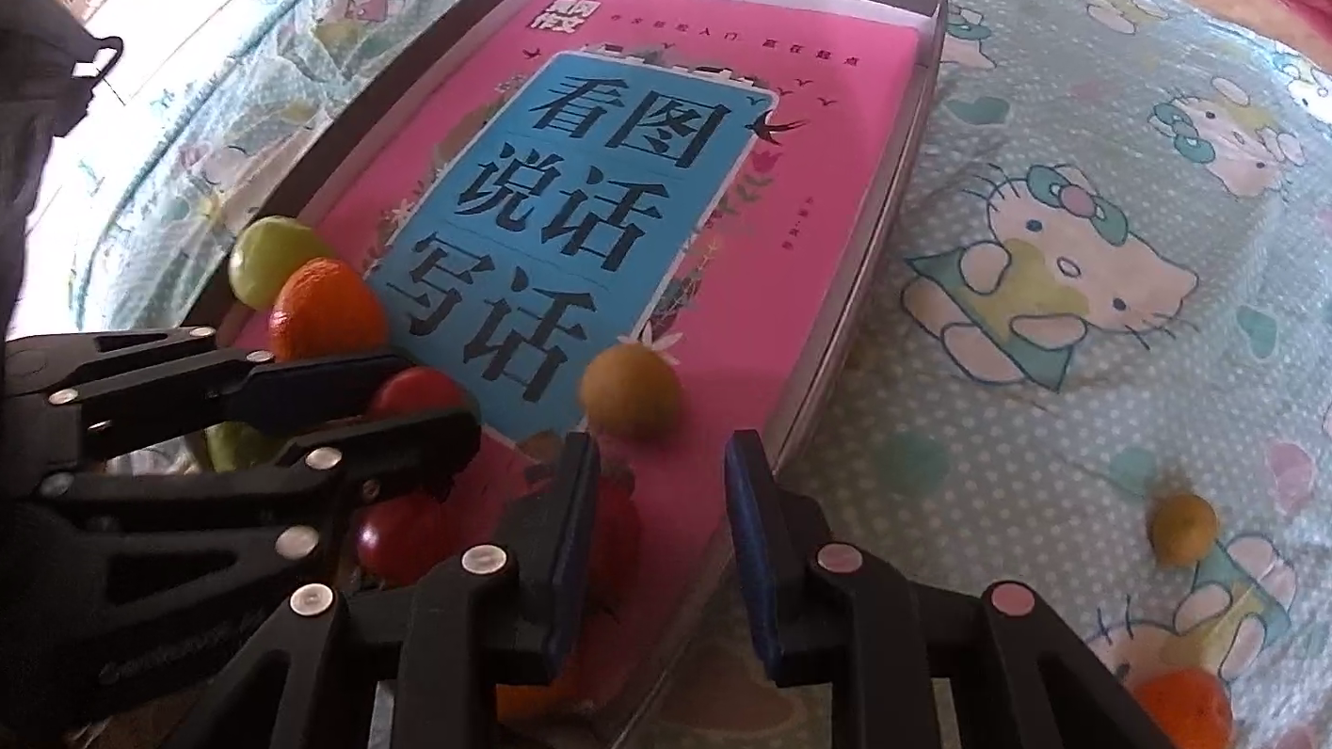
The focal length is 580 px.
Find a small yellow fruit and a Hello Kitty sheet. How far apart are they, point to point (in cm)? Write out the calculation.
Small yellow fruit: at (628, 388), depth ≈ 14.7 cm
Hello Kitty sheet: at (1156, 260), depth ≈ 16.6 cm
Gap in the image plane ≈ 20.5 cm
Depth gap = 16.6 - 14.7 = 1.9 cm
Straight-line distance = √(gap in the image plane² + depth gap²) = √(20.5² + 1.9²) = 20.6 cm
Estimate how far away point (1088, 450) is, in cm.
13.9
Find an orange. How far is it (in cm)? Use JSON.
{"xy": [325, 310], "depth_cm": 15.9}
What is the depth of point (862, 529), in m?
0.141
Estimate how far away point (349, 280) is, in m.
0.167
